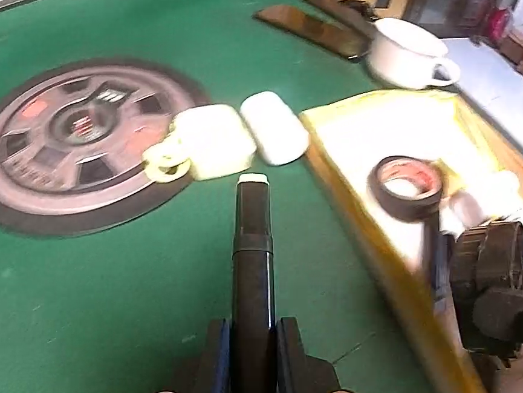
Which direction, right or left, must x grow across the image so that the white mug gets a smaller x than the dark phone?
left
Should someone behind the camera, looking the same way, grab the white mug with their right or left hand to avoid reaching across their body?
right
